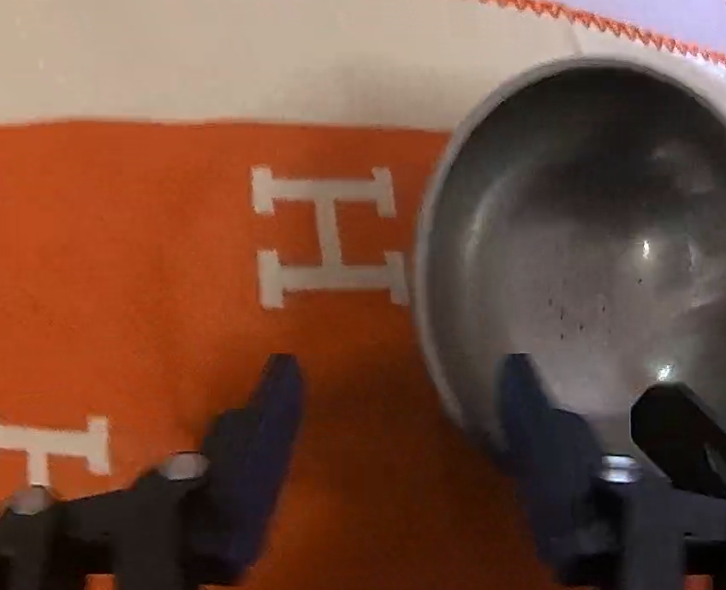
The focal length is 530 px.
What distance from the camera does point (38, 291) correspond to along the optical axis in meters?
0.14

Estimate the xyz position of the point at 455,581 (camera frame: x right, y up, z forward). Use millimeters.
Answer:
(27, -89, 144)

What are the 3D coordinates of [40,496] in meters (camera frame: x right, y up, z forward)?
(-0.054, -0.035, 0.072)

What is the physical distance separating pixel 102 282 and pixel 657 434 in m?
0.16

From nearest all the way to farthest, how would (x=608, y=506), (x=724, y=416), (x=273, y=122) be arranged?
(x=608, y=506)
(x=724, y=416)
(x=273, y=122)

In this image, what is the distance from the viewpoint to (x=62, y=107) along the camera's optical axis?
15.4cm

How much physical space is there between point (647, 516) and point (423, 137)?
0.479ft

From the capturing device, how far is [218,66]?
170 mm

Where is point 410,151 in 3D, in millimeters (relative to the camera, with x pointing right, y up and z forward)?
(16, 49, 176)

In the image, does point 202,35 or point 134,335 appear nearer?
point 134,335

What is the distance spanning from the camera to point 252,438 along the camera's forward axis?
88 millimetres

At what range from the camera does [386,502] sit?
14.7cm

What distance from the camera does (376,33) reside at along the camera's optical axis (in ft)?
0.61

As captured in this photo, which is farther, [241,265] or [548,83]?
[241,265]

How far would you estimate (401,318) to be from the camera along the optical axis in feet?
0.53

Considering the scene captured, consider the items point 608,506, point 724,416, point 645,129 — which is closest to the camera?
point 608,506

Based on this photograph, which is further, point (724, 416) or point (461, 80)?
point (461, 80)

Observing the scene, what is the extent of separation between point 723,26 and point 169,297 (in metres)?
0.35

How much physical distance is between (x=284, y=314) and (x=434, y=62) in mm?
113

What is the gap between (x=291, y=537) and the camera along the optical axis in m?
0.14

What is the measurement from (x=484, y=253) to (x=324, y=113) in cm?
7.6

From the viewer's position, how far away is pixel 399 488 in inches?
5.85

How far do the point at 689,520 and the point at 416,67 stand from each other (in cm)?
17.4
